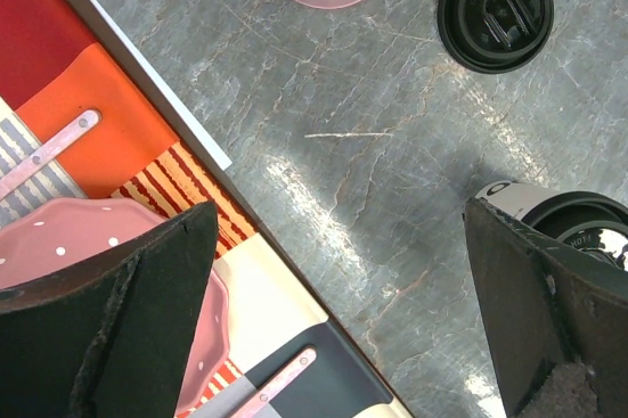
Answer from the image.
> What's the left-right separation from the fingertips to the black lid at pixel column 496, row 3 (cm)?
right 11.4
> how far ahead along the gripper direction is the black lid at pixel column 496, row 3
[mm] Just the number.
212
